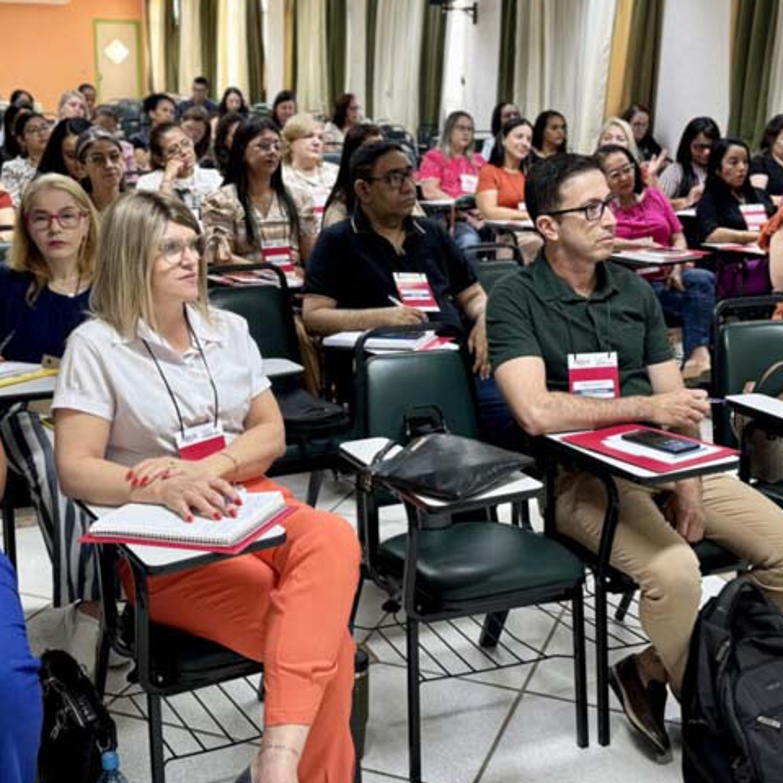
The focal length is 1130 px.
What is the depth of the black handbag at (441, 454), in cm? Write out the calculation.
Edge pixels: (371, 472), (531, 462)
Real size ≈ 32.6 cm
Size in the image = √((531 − 371)² + (472 − 462)²) = 160 px
Distance = focal length × real size / size in the image = 1130 × 32.6 / 160 = 230.2 cm
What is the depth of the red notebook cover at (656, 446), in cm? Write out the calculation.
Edge pixels: (565, 433), (726, 471)
Real size ≈ 35.4 cm
Size in the image = √((726 − 565)² + (471 − 433)²) = 165 px
Distance = focal length × real size / size in the image = 1130 × 35.4 / 165 = 242.4 cm
